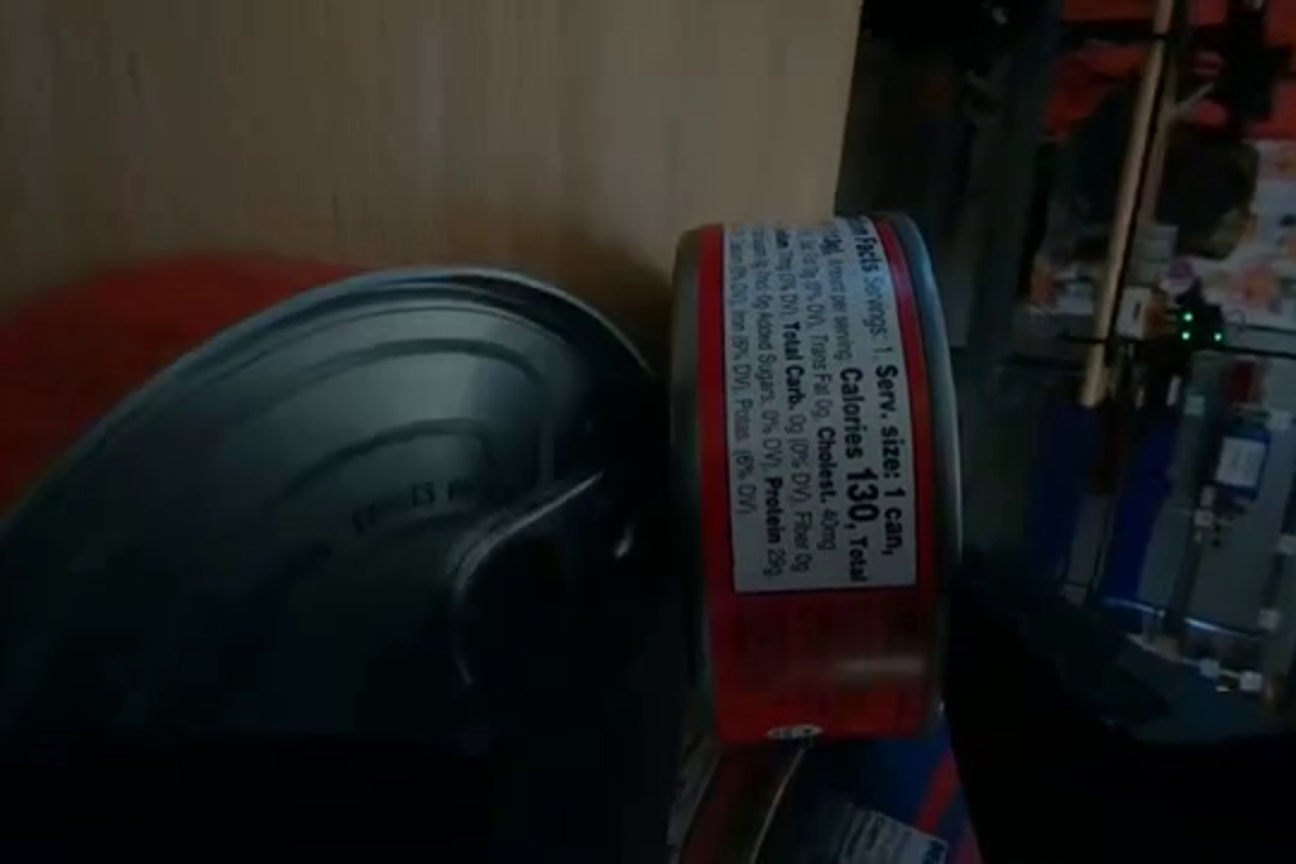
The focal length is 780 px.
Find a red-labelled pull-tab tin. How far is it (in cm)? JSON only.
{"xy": [812, 387], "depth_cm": 9.1}
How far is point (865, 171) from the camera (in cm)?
227.4
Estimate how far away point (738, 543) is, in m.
0.090
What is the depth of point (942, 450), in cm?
9.2
